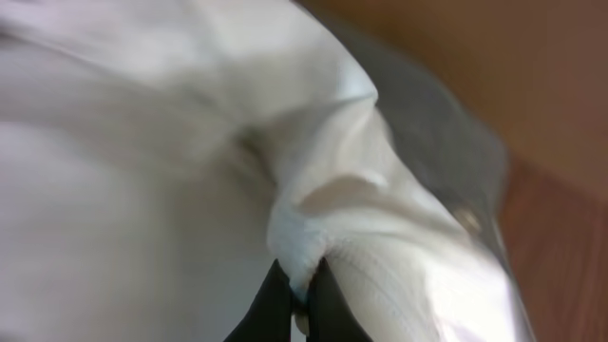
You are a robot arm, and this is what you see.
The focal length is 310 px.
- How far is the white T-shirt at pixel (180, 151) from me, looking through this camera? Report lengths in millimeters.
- 235 mm
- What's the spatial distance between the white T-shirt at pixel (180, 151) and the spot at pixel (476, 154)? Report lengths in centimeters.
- 24.2 cm
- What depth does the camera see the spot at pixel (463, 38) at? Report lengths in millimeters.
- 228 mm
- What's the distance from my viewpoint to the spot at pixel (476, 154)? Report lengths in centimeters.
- 26.0 cm
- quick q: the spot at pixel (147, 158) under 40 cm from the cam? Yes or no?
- yes
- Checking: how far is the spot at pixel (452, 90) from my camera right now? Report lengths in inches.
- 10.3 in
